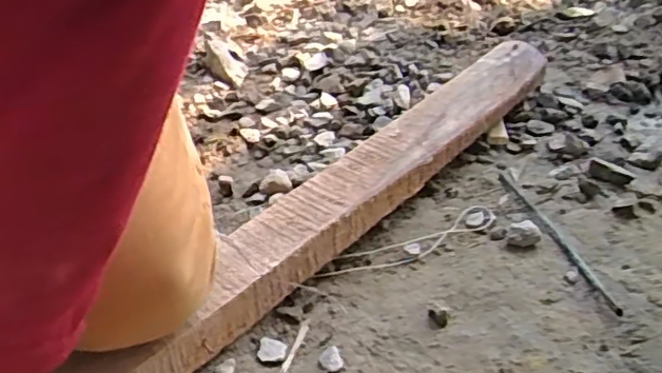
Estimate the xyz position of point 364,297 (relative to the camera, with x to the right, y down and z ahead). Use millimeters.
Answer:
(27, 90, 523)

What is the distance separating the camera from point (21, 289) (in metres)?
0.286

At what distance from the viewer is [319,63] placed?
2.700 ft

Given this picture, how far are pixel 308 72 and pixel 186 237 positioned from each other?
46.6 centimetres

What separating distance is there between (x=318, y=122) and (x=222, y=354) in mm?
347

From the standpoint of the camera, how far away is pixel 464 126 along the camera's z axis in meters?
0.640

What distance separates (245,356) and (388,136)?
10.18 inches

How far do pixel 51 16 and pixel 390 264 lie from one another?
39.6 cm

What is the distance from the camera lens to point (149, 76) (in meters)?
0.236

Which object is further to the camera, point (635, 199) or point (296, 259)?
point (635, 199)

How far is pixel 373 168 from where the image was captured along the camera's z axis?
57.1 centimetres

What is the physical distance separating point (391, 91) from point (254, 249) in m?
0.337

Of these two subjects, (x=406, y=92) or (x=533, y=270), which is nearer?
(x=533, y=270)

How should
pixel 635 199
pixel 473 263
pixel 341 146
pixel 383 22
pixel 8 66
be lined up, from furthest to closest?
pixel 383 22, pixel 341 146, pixel 635 199, pixel 473 263, pixel 8 66

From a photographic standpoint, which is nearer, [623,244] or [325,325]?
[325,325]

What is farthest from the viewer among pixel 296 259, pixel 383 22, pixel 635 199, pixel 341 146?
pixel 383 22

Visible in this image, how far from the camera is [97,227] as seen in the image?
283 millimetres

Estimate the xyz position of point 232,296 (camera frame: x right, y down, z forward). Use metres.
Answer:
(-0.070, 0.079, 0.460)

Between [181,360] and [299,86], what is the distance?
0.441 m

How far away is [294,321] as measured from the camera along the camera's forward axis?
1.626 ft

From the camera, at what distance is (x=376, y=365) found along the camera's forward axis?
1.515 ft

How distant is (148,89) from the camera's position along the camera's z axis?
0.241m

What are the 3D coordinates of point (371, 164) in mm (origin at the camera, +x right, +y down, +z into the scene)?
(36, -19, 575)
